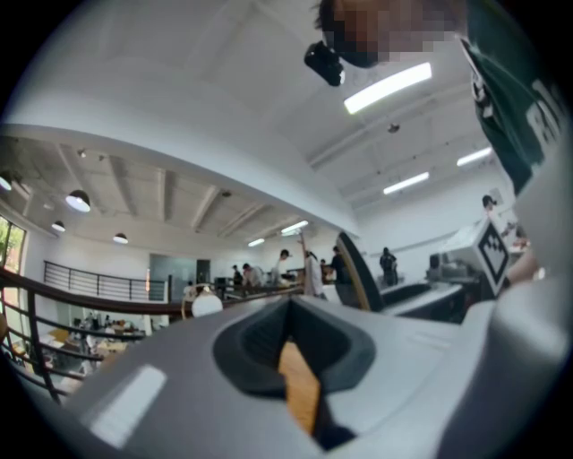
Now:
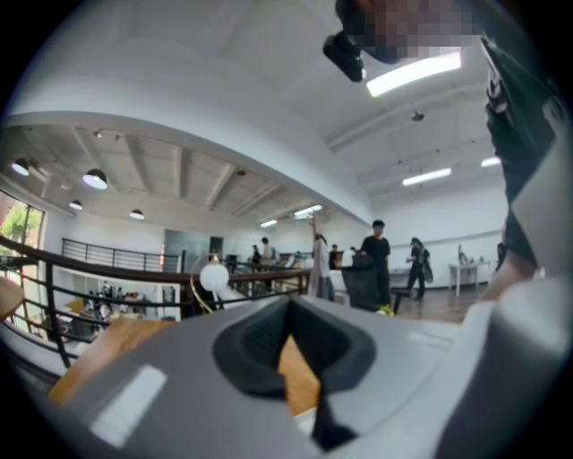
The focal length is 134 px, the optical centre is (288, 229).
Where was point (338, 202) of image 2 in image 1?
[323, 216]
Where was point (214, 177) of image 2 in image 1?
[199, 198]
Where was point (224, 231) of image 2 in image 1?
[210, 253]
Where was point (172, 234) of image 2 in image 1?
[157, 258]
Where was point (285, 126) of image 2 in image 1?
[267, 147]
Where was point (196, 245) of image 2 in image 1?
[182, 268]
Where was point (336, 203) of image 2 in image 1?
[321, 218]
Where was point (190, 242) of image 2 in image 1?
[176, 266]
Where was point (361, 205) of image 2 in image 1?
[345, 217]
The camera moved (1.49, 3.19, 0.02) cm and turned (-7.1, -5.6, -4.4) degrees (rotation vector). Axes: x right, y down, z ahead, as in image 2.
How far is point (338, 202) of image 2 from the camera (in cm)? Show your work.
Same point in image 1: (323, 216)
Lens distortion: small
Corrected for the turn = (323, 216) rotated by (7.1, 5.6, 4.4) degrees = (340, 202)
Shift in x = 340 - 338 = 2 px, too small to triangulate
Estimated depth: about 244.8 cm
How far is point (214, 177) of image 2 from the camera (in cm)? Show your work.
Same point in image 1: (199, 198)
Lens distortion: too large to triangulate
Estimated depth: about 389.8 cm
